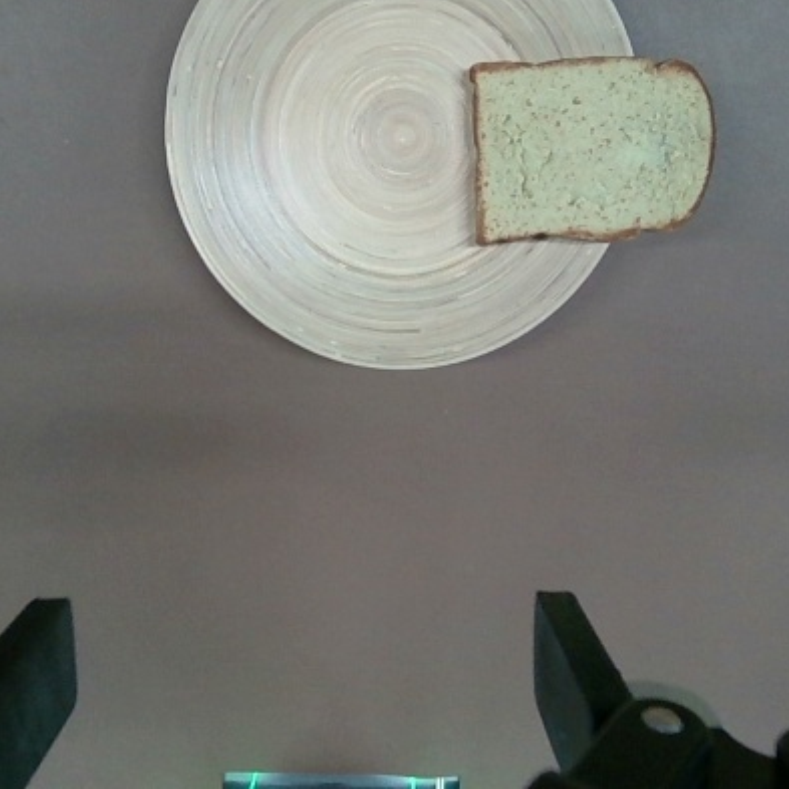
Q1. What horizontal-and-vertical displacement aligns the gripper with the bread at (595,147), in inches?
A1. 6.1 in to the right, then 5.4 in up

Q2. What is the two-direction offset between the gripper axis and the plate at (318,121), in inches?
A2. 0.7 in to the left, then 6.3 in up

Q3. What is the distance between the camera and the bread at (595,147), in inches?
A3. 18.8 in

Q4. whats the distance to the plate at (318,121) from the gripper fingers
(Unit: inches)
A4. 15.9 in

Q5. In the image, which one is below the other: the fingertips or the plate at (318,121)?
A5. the fingertips

